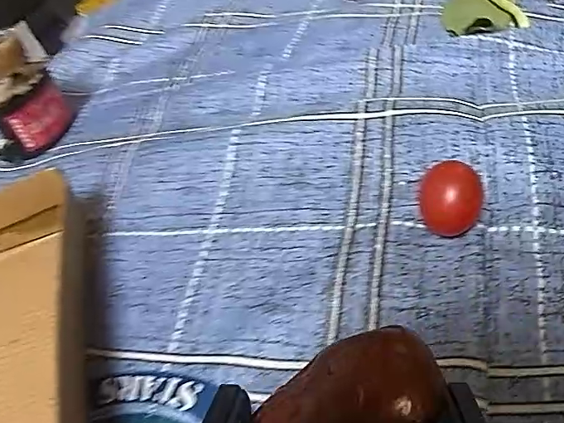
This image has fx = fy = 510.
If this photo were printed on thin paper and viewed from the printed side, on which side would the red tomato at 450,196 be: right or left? Right.
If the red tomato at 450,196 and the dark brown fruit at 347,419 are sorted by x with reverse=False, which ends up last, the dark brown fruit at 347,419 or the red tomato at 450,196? The red tomato.
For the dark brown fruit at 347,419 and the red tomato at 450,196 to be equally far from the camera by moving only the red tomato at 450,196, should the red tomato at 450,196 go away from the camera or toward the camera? Toward the camera.
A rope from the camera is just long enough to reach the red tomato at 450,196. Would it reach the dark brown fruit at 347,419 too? Yes.
